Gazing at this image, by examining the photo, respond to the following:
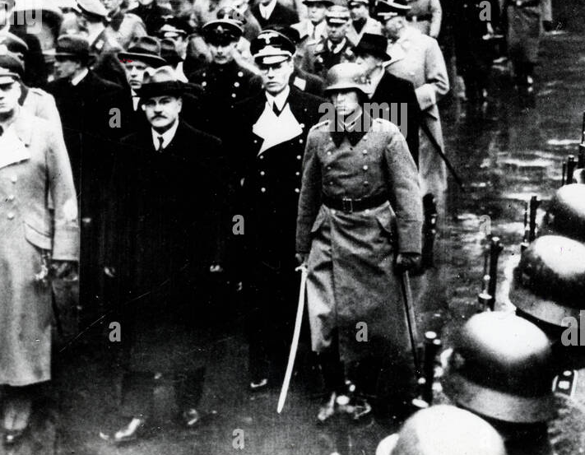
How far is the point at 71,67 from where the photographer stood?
6207 mm

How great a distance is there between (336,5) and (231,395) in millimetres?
4282

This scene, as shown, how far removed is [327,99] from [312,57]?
7.53 feet

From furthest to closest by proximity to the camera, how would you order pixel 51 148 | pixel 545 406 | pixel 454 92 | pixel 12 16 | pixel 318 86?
pixel 454 92 > pixel 12 16 > pixel 318 86 > pixel 51 148 > pixel 545 406

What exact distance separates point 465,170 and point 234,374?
14.1 ft

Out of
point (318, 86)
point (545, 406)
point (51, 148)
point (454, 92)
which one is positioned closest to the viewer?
point (545, 406)

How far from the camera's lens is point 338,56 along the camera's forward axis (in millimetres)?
7303

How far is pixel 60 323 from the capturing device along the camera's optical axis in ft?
19.2

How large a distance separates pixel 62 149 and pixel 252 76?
4.05ft

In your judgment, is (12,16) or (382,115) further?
(12,16)

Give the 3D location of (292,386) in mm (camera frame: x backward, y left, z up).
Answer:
(-5498, -2, -714)

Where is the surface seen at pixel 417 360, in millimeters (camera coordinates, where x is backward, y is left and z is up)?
(-5576, -577, -613)

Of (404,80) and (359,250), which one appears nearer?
(359,250)

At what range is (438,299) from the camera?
21.9ft

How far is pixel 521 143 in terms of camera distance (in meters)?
10.3

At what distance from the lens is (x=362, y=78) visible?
202 inches

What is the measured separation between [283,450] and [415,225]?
1.08 metres

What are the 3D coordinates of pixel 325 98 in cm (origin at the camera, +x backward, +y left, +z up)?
(-587, -16, 63)

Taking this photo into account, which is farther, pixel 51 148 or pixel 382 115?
pixel 382 115

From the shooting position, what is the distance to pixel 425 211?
6.55 metres

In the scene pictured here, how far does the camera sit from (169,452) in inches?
195

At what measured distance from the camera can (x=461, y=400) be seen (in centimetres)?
299

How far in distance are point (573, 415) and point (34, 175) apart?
2.69 meters
